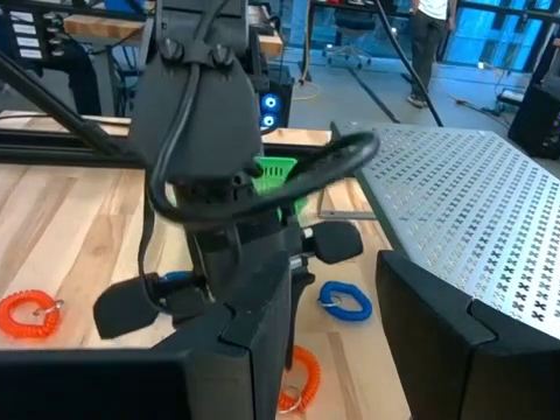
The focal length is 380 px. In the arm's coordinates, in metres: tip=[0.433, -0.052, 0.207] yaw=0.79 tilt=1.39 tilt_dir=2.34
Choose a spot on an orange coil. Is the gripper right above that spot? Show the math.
Orange coil: at (20, 330)
Where the gripper would land: below the picture
Error right in the picture: about -0.229 m
Error up in the picture: about 0.132 m
Picture right, in the arm's axes = (cos(yaw), sin(yaw)) = (cos(0.79), sin(0.79)) = (0.704, 0.710)
Picture up, in the arm's axes = (-sin(yaw), cos(yaw)) = (-0.710, 0.704)
Move = error right * picture right + error up * picture up = -0.229 * (0.704, 0.710) + 0.132 * (-0.710, 0.704) = (-0.255, -0.070) m
Goal = tip + move = (0.433, -0.052) + (-0.255, -0.070) = (0.178, -0.122) m
Distance to move = sqrt((-0.255)^2 + (-0.070)^2) = 0.264 m
Lined up (within 0.02 m)? 0.264 >= 0.02, so no
